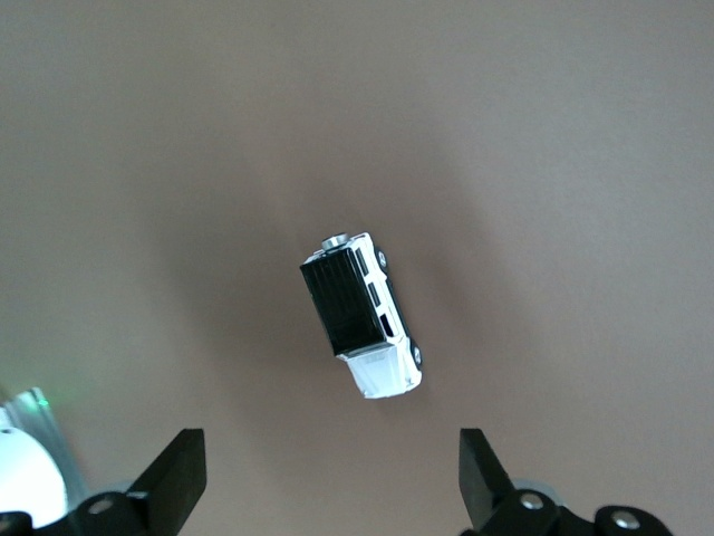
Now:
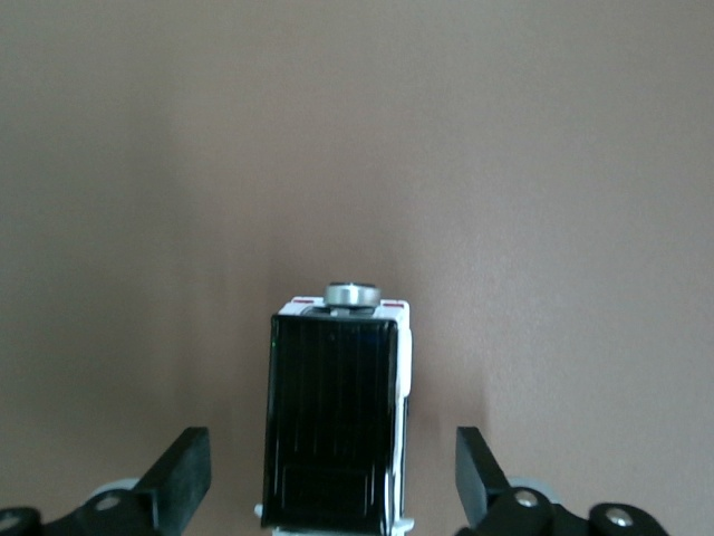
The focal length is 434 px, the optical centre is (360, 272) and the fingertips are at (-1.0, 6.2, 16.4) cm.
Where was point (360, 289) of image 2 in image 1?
[337, 237]
